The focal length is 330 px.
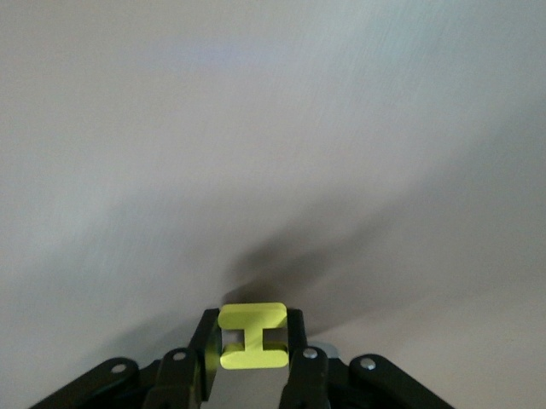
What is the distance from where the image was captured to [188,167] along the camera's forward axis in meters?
0.16

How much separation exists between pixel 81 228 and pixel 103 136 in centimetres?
4.8

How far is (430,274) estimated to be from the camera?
0.515 feet

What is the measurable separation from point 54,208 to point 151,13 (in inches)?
4.13

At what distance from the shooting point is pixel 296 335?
13.3 cm

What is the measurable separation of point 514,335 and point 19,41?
0.896 feet

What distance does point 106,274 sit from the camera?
0.550ft

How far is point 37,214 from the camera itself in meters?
0.17

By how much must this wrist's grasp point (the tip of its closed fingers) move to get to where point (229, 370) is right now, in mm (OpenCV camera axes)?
(-13, 26, 8)

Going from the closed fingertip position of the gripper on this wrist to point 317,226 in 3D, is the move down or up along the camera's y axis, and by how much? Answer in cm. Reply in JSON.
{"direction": "up", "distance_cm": 5.0}

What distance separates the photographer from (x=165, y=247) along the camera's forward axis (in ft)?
0.54

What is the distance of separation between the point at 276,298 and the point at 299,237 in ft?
0.11

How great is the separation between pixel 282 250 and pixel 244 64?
0.288 feet

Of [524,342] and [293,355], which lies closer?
[293,355]

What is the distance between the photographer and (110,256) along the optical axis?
166mm

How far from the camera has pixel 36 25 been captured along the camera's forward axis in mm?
150

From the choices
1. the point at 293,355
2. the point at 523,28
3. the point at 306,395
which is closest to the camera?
the point at 306,395

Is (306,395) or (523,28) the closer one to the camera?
(306,395)

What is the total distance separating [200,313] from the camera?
0.550ft

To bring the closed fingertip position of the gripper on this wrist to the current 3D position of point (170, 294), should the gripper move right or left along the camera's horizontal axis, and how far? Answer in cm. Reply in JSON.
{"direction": "left", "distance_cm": 4.2}

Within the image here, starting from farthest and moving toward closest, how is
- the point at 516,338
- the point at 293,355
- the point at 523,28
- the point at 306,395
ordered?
the point at 516,338
the point at 523,28
the point at 293,355
the point at 306,395

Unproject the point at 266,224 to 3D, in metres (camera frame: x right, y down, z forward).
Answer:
(-0.004, 0.009, 0.158)

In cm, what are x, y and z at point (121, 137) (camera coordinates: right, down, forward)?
(-7.3, -3.2, 15.6)

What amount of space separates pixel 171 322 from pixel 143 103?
0.359 feet

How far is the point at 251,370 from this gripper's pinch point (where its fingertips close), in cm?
2.7

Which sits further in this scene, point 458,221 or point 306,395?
point 458,221

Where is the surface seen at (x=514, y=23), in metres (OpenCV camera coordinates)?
(0.101, -0.077, 0.138)
